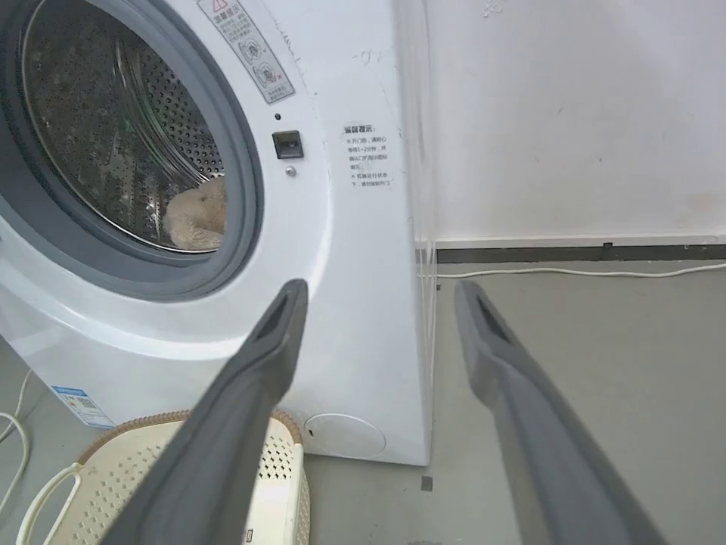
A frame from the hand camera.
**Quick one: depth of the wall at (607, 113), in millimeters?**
The wall at (607, 113) sits about 686 mm away.

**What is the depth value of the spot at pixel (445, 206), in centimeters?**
Close to 86.2 cm.

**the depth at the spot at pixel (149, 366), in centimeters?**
Roughly 49.9 cm.

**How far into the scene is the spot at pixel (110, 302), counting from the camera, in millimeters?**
That's 467 mm.

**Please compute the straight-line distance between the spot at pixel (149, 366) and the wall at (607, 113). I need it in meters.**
0.891 m

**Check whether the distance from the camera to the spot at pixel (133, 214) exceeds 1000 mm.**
no

